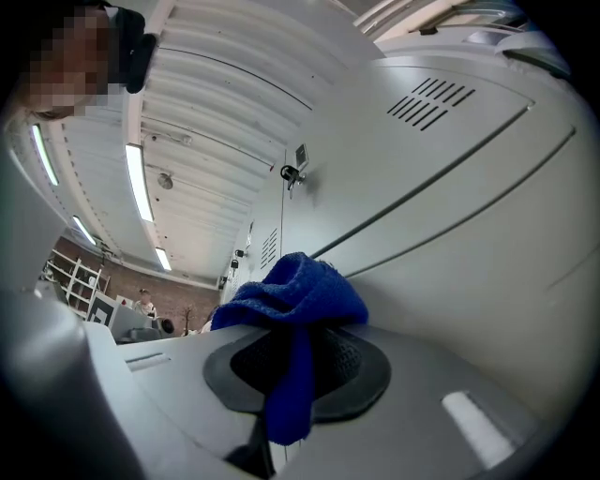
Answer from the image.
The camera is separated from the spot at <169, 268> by 3.1 m.
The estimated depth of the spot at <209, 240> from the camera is 2.6 m.
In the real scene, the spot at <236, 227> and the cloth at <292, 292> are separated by 2.5 m, point to point.
